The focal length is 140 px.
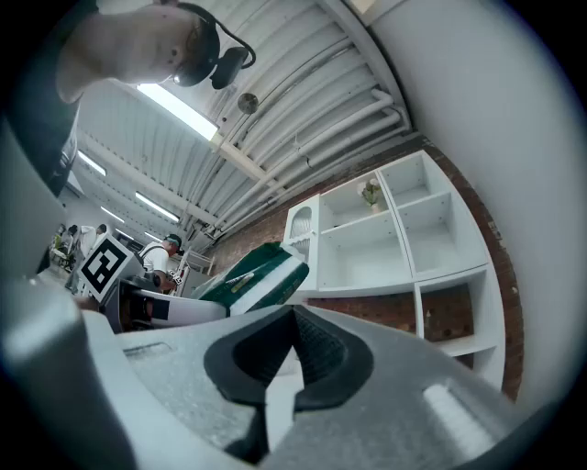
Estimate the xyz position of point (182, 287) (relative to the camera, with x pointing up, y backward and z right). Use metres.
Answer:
(-0.965, -1.979, -1.975)

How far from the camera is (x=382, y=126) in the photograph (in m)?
0.888

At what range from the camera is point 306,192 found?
5.622 feet

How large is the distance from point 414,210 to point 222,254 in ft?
10.902

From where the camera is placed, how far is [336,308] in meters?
0.807

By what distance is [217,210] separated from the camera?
3057mm

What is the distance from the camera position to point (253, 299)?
0.146 meters

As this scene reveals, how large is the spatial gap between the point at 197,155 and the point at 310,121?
176.8cm

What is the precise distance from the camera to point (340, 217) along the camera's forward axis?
102.6 centimetres

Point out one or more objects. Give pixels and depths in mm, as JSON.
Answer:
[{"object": "small plant", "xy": [370, 194], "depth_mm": 707}, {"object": "pack", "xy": [260, 274], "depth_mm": 165}]

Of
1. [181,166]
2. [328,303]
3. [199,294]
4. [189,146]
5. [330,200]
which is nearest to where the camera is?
[199,294]

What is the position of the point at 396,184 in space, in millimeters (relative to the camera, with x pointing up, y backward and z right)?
(306, -732, 646)

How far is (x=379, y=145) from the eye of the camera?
110.7 centimetres

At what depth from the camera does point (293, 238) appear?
0.921 metres

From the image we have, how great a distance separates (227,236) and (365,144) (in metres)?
3.301

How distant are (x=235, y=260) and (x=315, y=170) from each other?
1923 mm

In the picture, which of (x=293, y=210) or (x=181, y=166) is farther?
(x=181, y=166)

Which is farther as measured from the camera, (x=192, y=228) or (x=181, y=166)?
(x=192, y=228)
